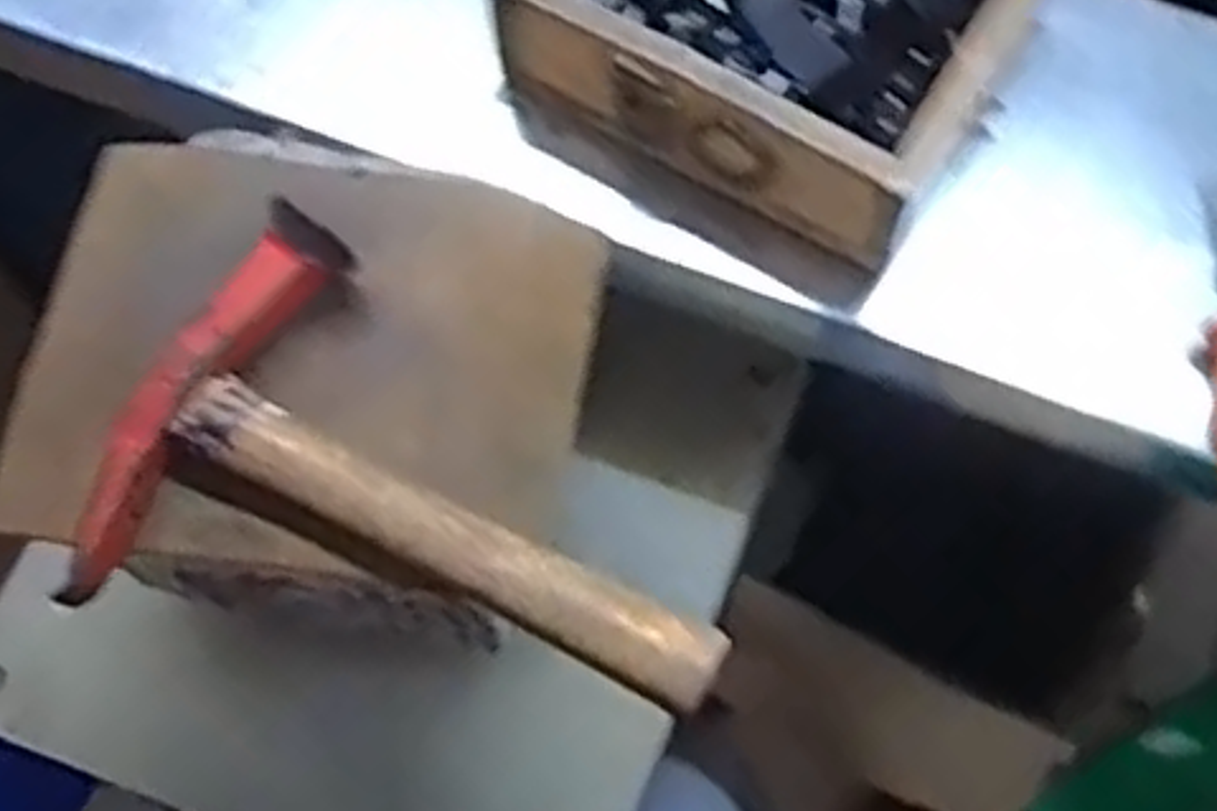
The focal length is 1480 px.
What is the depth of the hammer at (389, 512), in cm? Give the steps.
Opposite edges: (76, 524), (728, 643)
True size across the view ≈ 21.5 cm
Size in pixels = √((728 - 76)² + (643 - 524)²) = 663 px
Distance from the camera = focal length × true size / size in pixels = 1480 × 21.5 / 663 = 48.0 cm
